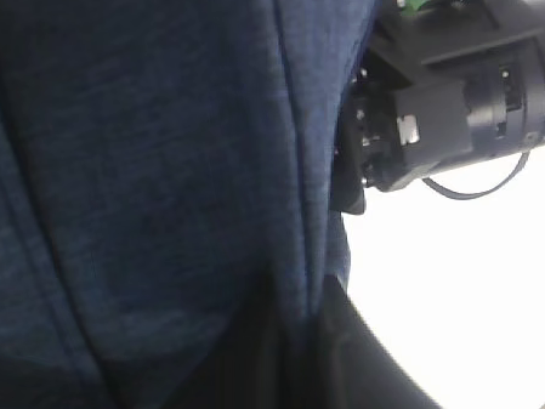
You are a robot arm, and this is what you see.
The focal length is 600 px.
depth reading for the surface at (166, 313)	124 mm
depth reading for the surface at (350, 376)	83 mm
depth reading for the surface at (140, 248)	120 mm
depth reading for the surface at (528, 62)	185 mm
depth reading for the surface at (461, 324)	383 mm
